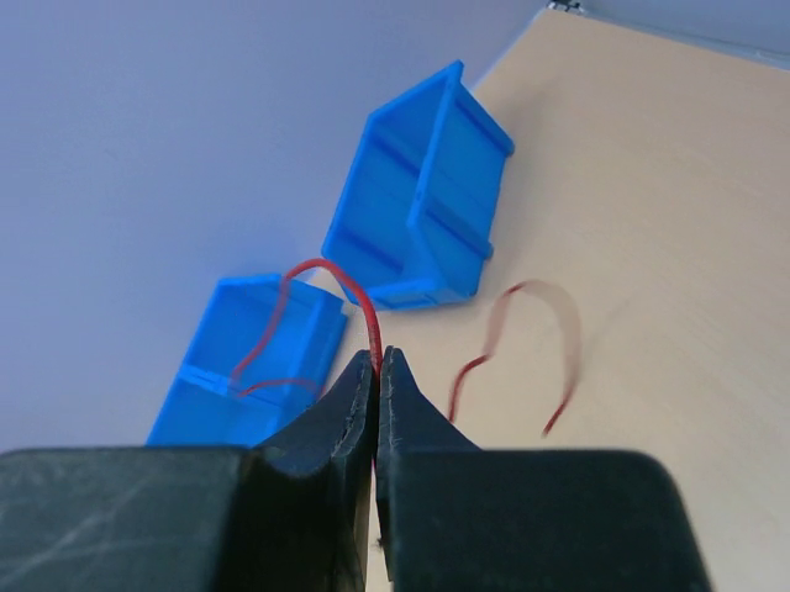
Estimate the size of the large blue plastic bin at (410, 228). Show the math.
Real size: about 24.4 cm
Opposite edges: (386, 308), (464, 88)
Apparent size = sqrt((464 - 386)^2 + (308 - 88)^2) = 233 px
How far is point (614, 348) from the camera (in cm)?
36.6
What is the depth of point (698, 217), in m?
0.361
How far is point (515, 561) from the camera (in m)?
0.029
